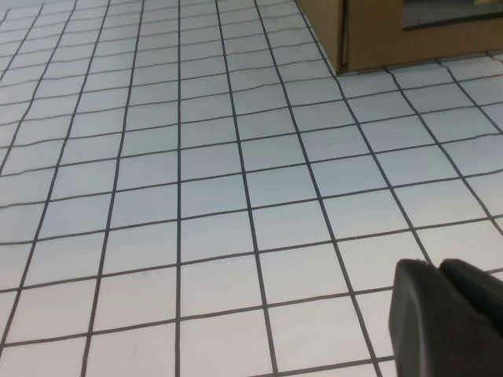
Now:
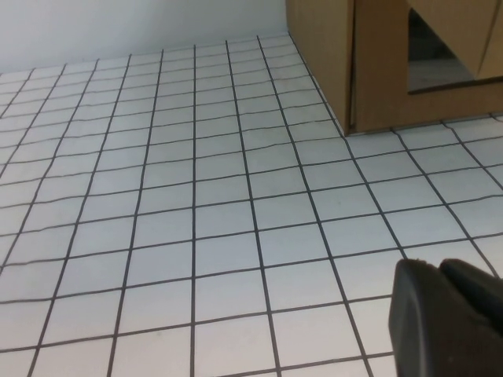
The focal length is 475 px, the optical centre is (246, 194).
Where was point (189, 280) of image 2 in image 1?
[175, 221]
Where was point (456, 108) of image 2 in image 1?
[452, 45]
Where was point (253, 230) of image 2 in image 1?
[240, 172]
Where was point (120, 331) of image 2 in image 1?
[104, 272]
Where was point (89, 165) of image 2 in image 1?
[68, 107]
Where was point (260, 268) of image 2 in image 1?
[247, 209]
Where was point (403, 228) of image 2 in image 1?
[394, 169]
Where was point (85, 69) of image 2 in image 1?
[63, 9]
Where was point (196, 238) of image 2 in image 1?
[182, 180]
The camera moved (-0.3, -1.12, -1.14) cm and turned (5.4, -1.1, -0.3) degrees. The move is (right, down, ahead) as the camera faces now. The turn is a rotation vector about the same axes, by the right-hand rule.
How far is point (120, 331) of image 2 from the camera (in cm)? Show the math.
In image 1: (104, 272)
Lens distortion: small
Without the rotation = (104, 272) rotated by (-5.4, 1.1, 0.3) degrees = (111, 318)
Shift in y = 318 - 331 = -13 px
Pixels from centre = 318 - 194 = 124 px
Depth = (focal length * move down - pixels from centre * move ahead) / shift = (475 * (-1.12) - 124 * (-1.14)) / (-13) = (-532 - (-141.36)) / (-13) = -390.64 / (-13) = 30.0 cm
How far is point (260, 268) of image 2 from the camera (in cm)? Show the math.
In image 1: (247, 209)
Lens distortion: small
Without the rotation = (247, 209) rotated by (-5.4, 1.1, 0.3) degrees = (256, 254)
Shift in y = 254 - 268 = -14 px
Pixels from centre = 254 - 194 = 60 px
Depth = (focal length * move down - pixels from centre * move ahead) / shift = (475 * (-1.12) - 60 * (-1.14)) / (-14) = (-532 - (-68.4)) / (-14) = -463.6 / (-14) = 33.1 cm
